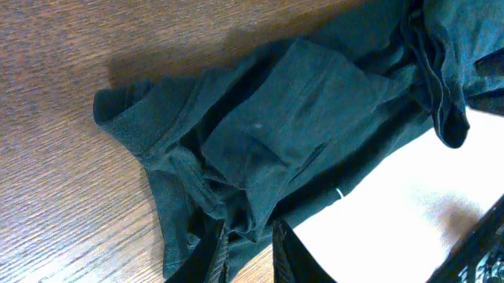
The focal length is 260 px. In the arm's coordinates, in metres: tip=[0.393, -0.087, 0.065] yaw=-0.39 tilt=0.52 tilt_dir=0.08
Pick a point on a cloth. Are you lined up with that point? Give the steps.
Cloth: pixel (257, 137)
Spot straight below the gripper: (206, 182)
Gap right in the picture ≈ 0.027 m
Gap up in the picture ≈ 0.025 m
Picture right, in the arm's axes = (cos(yaw), sin(yaw)) = (cos(-0.39), sin(-0.39)) = (0.925, -0.380)
Picture up, in the arm's axes = (-sin(yaw), cos(yaw)) = (0.380, 0.925)
Move = gap right * picture right + gap up * picture up = 0.027 * (0.925, -0.380) + 0.025 * (0.380, 0.925) = (0.034, 0.013) m
Target = tip + move = (0.393, -0.087) + (0.034, 0.013) = (0.427, -0.074) m
Length of the move = sqrt(0.034^2 + 0.013^2) = 0.036 m
Lined up (within 0.02 m)? 0.036 >= 0.02, so no
